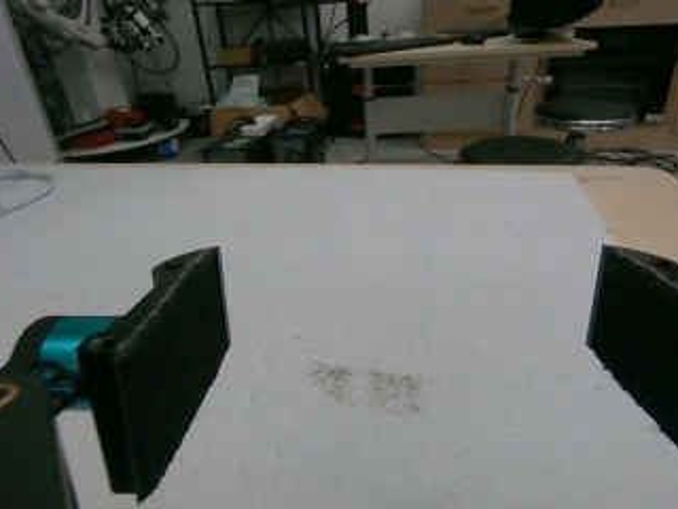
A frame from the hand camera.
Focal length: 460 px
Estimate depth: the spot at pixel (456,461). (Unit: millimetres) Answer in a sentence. Its depth is about 175 millimetres.
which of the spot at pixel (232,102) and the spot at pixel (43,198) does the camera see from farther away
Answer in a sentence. The spot at pixel (232,102) is further away.
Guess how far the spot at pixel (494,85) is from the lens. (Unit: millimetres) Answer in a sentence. Its depth is about 2354 millimetres.
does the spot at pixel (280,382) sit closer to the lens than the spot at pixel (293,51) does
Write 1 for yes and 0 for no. 1
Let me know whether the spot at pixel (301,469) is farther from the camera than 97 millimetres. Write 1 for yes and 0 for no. 1
